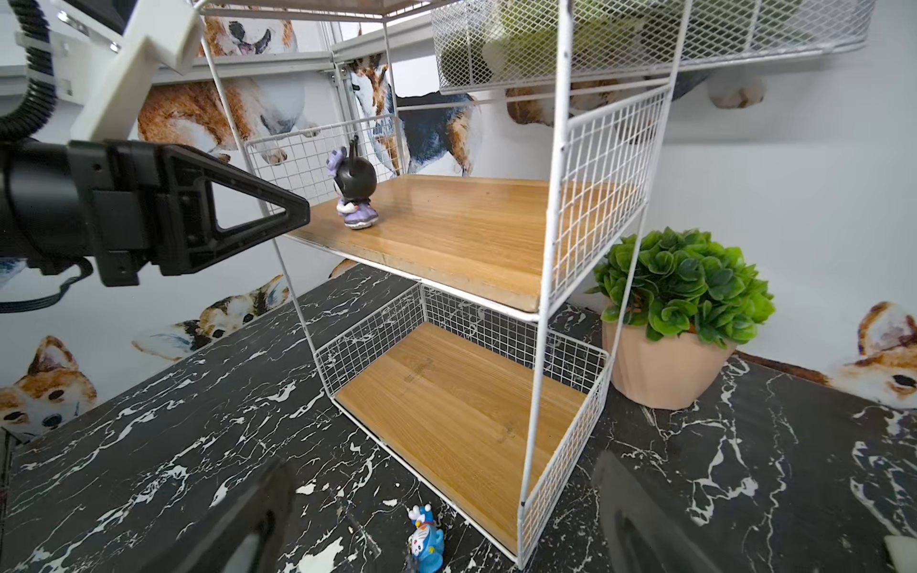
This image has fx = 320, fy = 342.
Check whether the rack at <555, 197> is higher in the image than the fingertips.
Yes.
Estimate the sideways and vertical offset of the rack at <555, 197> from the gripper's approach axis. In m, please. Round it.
You'd move 0.04 m to the right and 0.06 m up.
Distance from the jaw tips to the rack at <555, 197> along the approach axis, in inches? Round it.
About 2 in along the axis.
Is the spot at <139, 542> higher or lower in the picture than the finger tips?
In the picture, the spot at <139, 542> appears lower than the finger tips.
